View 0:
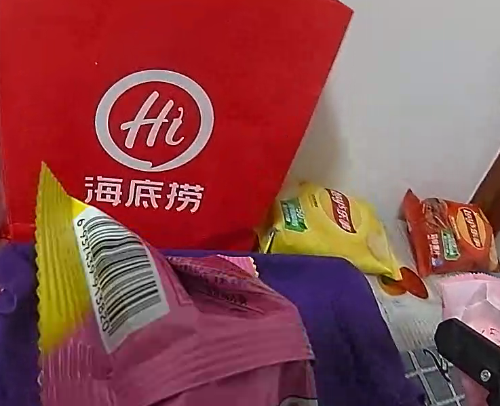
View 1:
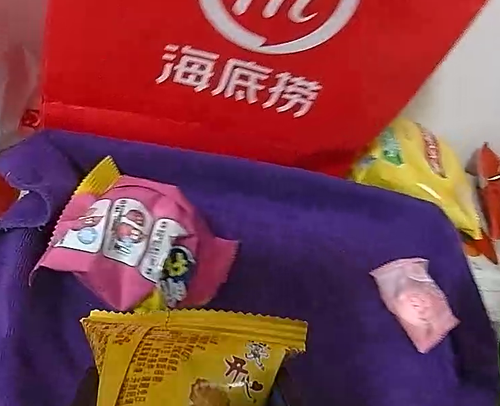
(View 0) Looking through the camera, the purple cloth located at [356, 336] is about 37.0cm away.
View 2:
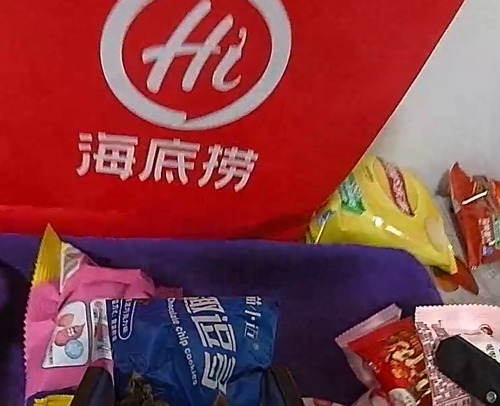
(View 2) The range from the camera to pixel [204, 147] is 21.4cm.
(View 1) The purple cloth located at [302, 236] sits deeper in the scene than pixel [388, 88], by 4.4cm.
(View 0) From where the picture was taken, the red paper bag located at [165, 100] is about 27.8cm away.
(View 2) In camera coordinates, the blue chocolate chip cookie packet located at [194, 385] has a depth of 10.7cm.
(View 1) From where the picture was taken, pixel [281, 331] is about 10.8cm away.
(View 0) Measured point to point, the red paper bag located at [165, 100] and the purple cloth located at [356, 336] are 26.7cm apart.
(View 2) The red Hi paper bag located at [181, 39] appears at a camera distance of 16.7cm.
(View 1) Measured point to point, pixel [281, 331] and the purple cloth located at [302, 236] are 19.1cm apart.
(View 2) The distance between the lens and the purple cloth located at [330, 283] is 29.9cm.
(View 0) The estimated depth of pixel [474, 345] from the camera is 15.6cm.
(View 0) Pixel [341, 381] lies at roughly 33.6cm from the camera.
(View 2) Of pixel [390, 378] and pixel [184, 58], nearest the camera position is pixel [184, 58].
